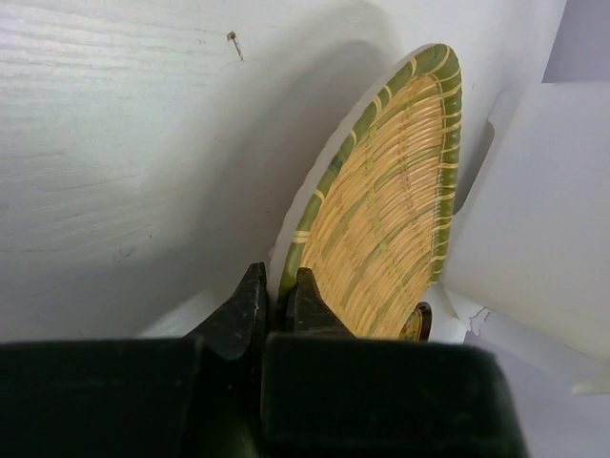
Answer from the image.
<question>Out of pixel (561, 148) and pixel (241, 424), which is closer in?</question>
<answer>pixel (241, 424)</answer>
<question>How far away does pixel (108, 239) sit from the point where this was shot? No need to be exact.</question>
<answer>11 cm</answer>
<question>what is distance of pixel (239, 32) to the camera
No need to be exact.</question>
<answer>12 cm</answer>
<question>what depth is pixel (442, 31) at
No need to be exact.</question>
<answer>24 cm</answer>
<question>does pixel (166, 56) exceed 6 cm in distance from the camera</question>
<answer>yes</answer>
<question>From this vantage point, how far off is pixel (373, 321)? No need to be exact.</question>
<answer>25 cm</answer>
<question>Could you tell me how far apart pixel (239, 32) and pixel (442, 31) really are? No need to be exact.</question>
<answer>17 cm</answer>
